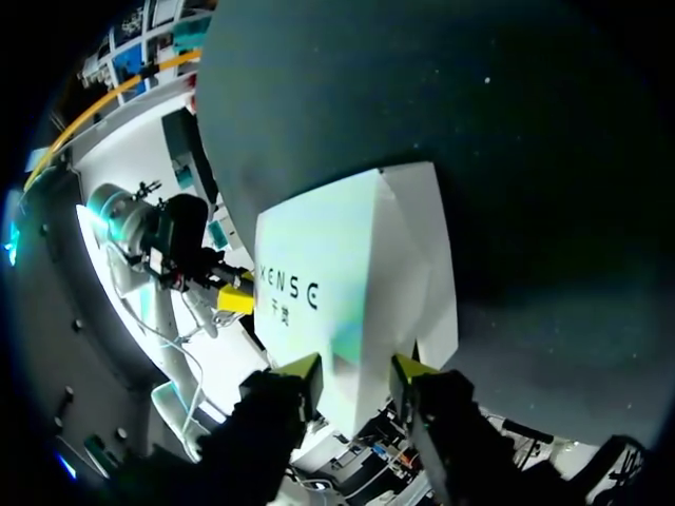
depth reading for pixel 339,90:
112 mm.
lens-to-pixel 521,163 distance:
68 mm.
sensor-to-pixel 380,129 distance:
113 mm.
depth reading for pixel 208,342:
2562 mm.
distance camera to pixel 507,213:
86 mm.
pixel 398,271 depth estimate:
97 mm.
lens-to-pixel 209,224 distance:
2248 mm.
